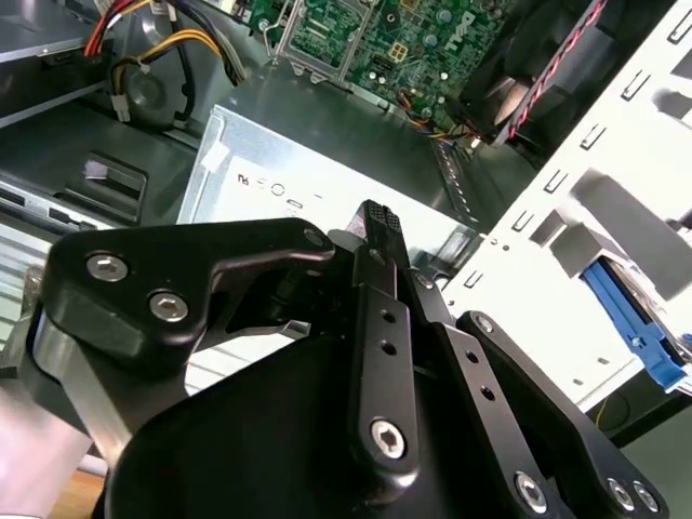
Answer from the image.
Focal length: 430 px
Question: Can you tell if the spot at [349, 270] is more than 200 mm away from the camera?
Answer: no

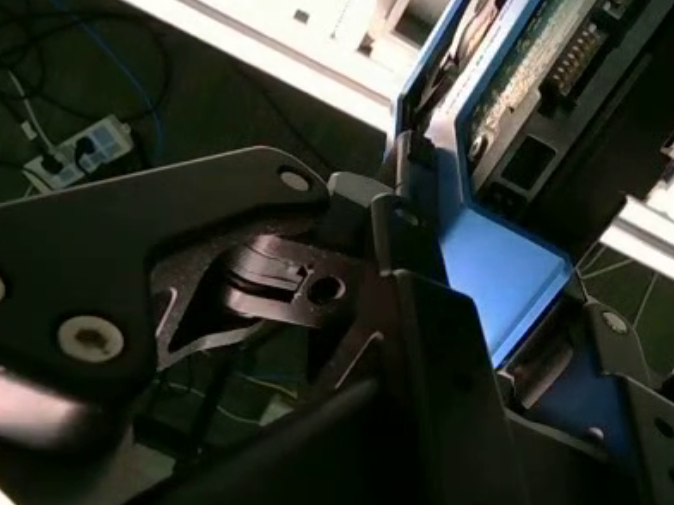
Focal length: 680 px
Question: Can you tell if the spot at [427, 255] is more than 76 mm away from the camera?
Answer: yes

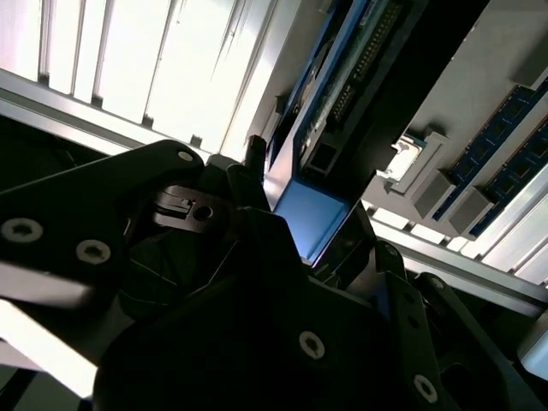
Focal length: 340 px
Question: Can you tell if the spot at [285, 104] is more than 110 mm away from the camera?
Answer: yes

